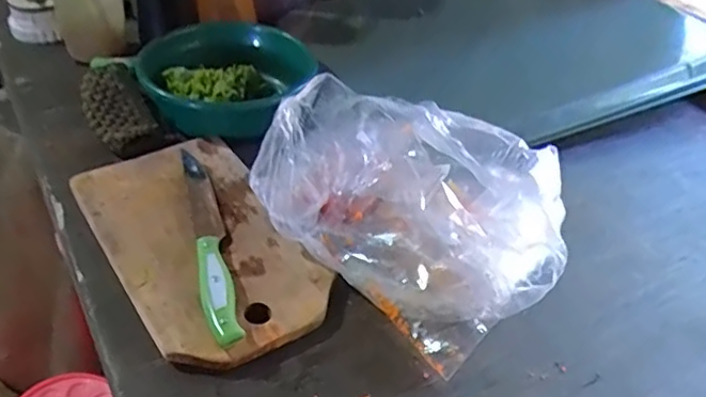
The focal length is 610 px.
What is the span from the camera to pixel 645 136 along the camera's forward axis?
737mm

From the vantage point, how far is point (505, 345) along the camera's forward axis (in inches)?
18.81

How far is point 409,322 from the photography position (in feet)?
1.557

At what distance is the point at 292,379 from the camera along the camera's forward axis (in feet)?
1.431

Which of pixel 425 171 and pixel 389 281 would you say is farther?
pixel 425 171

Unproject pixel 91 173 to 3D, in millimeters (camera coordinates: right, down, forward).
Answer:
(-253, -24, 572)

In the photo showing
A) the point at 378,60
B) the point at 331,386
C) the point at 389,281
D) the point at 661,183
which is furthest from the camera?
the point at 378,60

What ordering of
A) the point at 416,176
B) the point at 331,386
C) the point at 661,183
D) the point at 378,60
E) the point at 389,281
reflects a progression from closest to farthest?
the point at 331,386 < the point at 389,281 < the point at 416,176 < the point at 661,183 < the point at 378,60

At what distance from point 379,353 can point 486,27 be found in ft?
2.798

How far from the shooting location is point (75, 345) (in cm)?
130.4

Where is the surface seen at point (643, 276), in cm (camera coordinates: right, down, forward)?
(25.9, 7.2, 55.8)

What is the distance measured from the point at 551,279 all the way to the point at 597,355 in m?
0.080

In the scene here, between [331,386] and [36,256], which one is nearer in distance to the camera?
[331,386]

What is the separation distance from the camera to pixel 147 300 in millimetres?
464

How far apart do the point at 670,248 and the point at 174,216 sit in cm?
46.5

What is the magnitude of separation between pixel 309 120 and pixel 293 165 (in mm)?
64

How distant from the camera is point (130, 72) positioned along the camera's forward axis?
0.691 metres

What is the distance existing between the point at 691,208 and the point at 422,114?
32.8cm

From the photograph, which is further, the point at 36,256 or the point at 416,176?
the point at 36,256

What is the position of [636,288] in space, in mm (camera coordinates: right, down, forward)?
(247, 80, 545)

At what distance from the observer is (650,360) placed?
1.586ft

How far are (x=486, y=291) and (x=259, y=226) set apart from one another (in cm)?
20.7

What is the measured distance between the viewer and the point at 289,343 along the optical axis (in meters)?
0.456
